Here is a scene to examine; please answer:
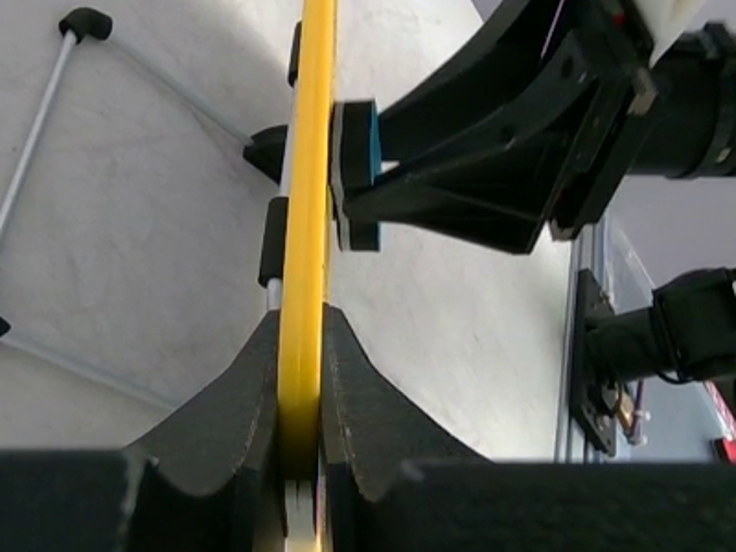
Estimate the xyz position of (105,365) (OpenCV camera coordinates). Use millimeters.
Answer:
(-96, 33, 260)

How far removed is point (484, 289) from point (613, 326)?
0.184m

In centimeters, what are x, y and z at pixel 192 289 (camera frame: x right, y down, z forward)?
(-7.6, 0.6, 30.6)

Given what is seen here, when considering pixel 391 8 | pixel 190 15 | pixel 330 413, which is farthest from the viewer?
pixel 391 8

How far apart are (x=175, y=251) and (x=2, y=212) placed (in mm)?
79

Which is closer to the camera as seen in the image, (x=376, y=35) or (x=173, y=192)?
(x=173, y=192)

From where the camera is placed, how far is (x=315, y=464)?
107 millimetres

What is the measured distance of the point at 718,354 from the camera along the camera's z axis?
61.3cm

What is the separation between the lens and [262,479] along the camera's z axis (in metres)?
0.074

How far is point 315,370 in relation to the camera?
10.5 centimetres

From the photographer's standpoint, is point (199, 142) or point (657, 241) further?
point (657, 241)

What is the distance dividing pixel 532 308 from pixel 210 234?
1.211 ft

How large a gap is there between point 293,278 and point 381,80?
17.55 inches

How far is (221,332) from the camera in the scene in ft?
1.028

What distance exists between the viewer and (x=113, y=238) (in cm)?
28.0

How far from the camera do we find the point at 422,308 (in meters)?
0.466

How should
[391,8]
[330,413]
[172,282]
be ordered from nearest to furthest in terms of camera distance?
[330,413] < [172,282] < [391,8]

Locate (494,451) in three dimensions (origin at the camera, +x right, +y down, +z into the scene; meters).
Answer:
(0.081, 0.114, 0.484)

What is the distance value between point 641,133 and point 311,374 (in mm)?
197

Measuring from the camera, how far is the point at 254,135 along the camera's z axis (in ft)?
1.220

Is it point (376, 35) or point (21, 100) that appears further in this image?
point (376, 35)

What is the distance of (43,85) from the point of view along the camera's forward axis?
0.274 meters

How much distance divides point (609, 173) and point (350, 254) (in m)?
0.177
